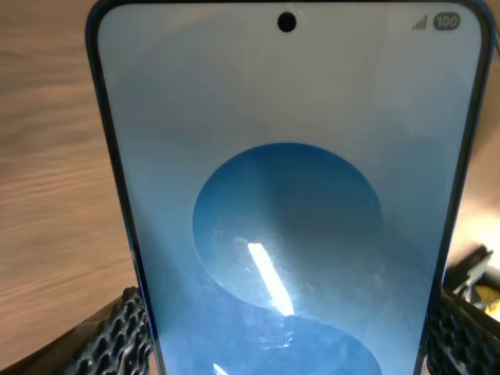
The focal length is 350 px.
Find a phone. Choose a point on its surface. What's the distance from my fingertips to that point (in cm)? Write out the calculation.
Where the fingertips would meet: at (288, 306), depth ≈ 9.5 cm
Phone: at (289, 103), depth ≈ 7.0 cm
Forward = object depth - fingertip depth = 7.0 - 9.5 = -2.5 cm
Right of the fingertips ≈ 0.0 cm
Down from the fingertips ≈ -5.0 cm
Total distance = √(forward² + right² + down²) = √((-2.5)² + 0.0² + (-5.0)²) = 5.6 cm
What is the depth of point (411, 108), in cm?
6.8
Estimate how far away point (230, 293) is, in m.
0.087
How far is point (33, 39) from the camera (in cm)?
10.2
